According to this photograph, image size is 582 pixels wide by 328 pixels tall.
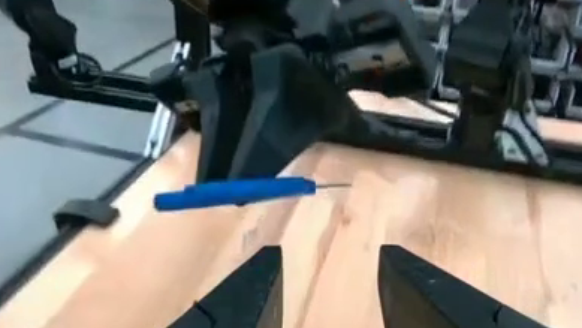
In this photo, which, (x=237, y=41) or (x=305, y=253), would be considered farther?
(x=305, y=253)

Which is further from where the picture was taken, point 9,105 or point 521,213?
point 9,105

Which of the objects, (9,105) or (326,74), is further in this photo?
(9,105)

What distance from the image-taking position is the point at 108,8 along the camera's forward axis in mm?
3985

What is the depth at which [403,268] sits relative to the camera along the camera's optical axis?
0.091 m

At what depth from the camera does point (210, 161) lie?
0.253 metres

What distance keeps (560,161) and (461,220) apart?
0.556 ft

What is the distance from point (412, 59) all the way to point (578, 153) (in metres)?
0.457

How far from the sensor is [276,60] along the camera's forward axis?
24.2 centimetres

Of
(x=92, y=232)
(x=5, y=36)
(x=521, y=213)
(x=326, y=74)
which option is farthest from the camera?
(x=5, y=36)

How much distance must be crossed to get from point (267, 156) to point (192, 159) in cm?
35.5

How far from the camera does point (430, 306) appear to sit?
0.075 meters

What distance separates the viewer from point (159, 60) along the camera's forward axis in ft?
10.122

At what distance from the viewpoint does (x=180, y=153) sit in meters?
0.596

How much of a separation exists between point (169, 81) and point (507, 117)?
42.7 centimetres

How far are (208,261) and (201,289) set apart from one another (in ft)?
0.113

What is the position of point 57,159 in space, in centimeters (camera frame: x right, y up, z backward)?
(-105.0, 2.0, -215.3)

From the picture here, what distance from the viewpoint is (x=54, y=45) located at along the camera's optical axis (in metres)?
0.684

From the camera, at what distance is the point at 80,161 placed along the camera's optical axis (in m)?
2.146

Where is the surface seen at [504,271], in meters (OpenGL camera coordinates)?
(0.191, -0.097, -0.432)

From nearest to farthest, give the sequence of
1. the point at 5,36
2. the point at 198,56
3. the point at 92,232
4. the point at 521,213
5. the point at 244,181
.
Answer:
1. the point at 244,181
2. the point at 92,232
3. the point at 521,213
4. the point at 198,56
5. the point at 5,36

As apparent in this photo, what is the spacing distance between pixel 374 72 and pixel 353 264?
0.229 m

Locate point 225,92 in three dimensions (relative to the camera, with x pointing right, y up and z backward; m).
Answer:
(-0.037, 0.040, -0.275)
